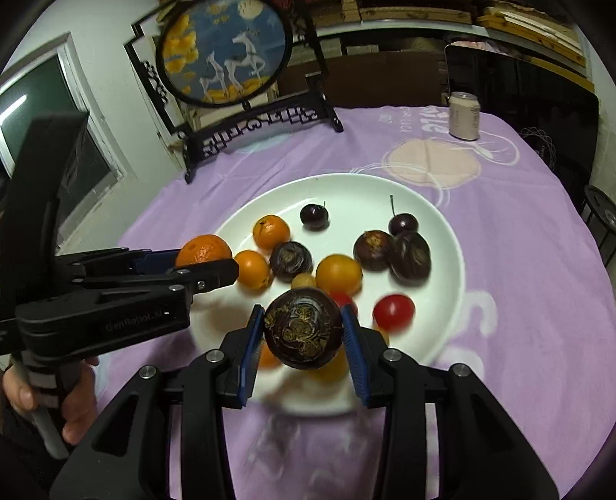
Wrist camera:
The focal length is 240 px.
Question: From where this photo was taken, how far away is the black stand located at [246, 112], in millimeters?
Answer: 477 mm

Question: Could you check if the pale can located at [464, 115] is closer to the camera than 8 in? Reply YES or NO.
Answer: NO

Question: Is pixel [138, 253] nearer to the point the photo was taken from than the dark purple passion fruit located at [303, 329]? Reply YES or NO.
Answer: NO

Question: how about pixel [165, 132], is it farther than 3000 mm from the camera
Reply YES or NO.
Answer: NO

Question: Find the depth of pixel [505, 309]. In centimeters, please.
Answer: 15 cm

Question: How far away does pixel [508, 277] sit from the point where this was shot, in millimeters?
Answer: 164 mm

